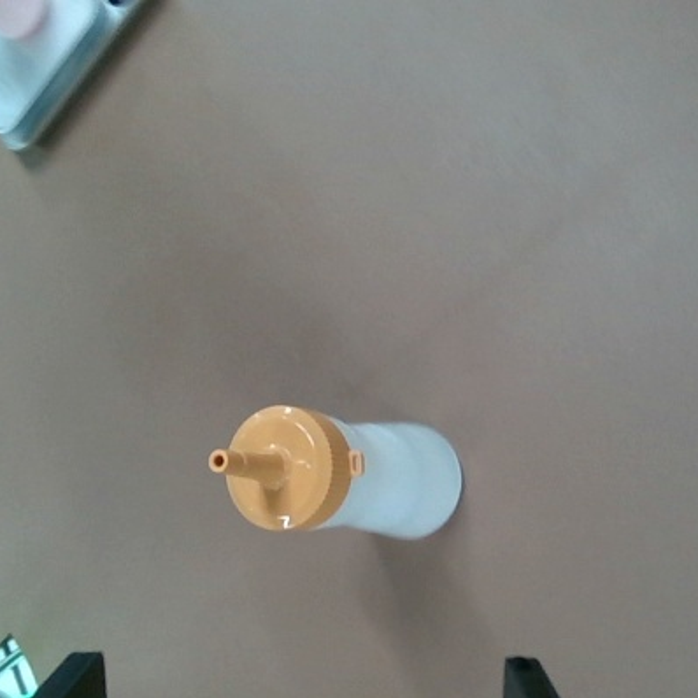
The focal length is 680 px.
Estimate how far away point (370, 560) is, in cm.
43.2
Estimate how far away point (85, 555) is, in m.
0.535
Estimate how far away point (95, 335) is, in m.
0.557
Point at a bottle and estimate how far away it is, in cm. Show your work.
Position in the image: (302, 469)
Edge pixels: (332, 526), (338, 421)
Size in pixels = √((338 − 332)² + (526 − 421)²) = 105 px
Physical size ≈ 4.7 cm
Depth = focal length × physical size / size in pixels = 680 × 4.7 / 105 = 30.4 cm
